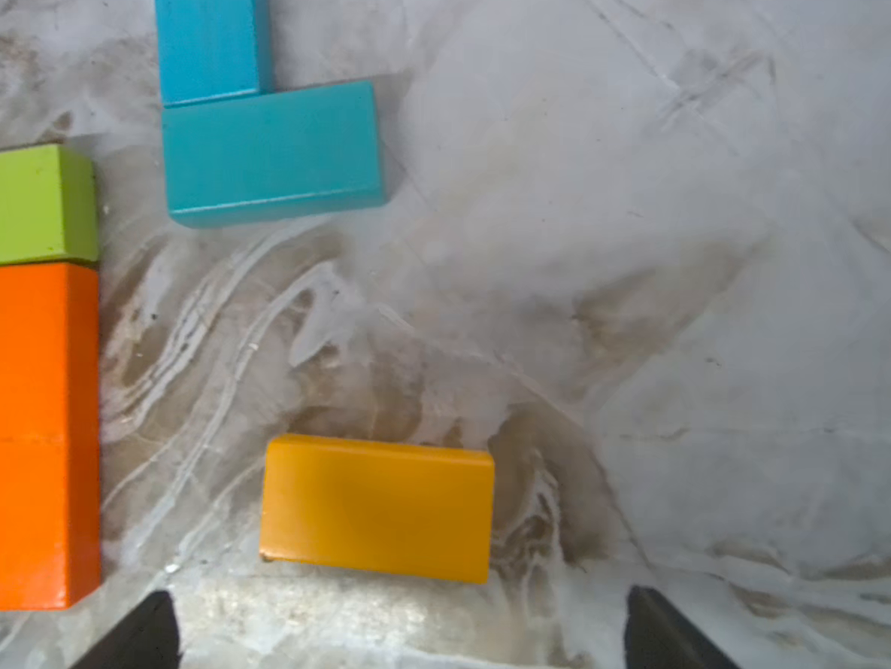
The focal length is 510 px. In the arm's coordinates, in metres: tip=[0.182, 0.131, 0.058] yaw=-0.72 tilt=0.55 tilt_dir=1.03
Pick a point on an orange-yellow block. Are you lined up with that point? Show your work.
Orange-yellow block: pixel (367, 506)
Where the gripper would land: (421, 555)
Error right in the picture ≈ -0.014 m
Error up in the picture ≈ 0.010 m
Picture right, in the arm's axes = (cos(yaw), sin(yaw)) = (cos(-0.72), sin(-0.72)) = (0.752, -0.659)
Picture up, in the arm's axes = (-sin(yaw), cos(yaw)) = (0.659, 0.752)
Move = error right × picture right + error up × picture up = -0.014 × (0.752, -0.659) + 0.010 × (0.659, 0.752) = (-0.004, 0.017) m
Goal = tip + move = (0.182, 0.131) + (-0.004, 0.017) = (0.178, 0.148) m
Length of the move = √((-0.004)² + 0.017²) = 0.017 m
Lined up (within 0.02 m)? 0.017 < 0.02, so yes
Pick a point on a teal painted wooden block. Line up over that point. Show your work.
Teal painted wooden block: pixel (282, 154)
Where the gripper would land: (421, 555)
Error right in the picture ≈ -0.038 m
Error up in the picture ≈ 0.097 m
Picture right, in the arm's axes = (cos(yaw), sin(yaw)) = (cos(-0.72), sin(-0.72)) = (0.752, -0.659)
Picture up, in the arm's axes = (-sin(yaw), cos(yaw)) = (0.659, 0.752)
Move = error right × picture right + error up × picture up = -0.038 × (0.752, -0.659) + 0.097 × (0.659, 0.752) = (0.035, 0.098) m
Goal = tip + move = (0.182, 0.131) + (0.035, 0.098) = (0.217, 0.229) m
Length of the move = √(0.035² + 0.098²) = 0.104 m
Lined up before the move (within 0.02 m)? 0.104 ≥ 0.02, so no
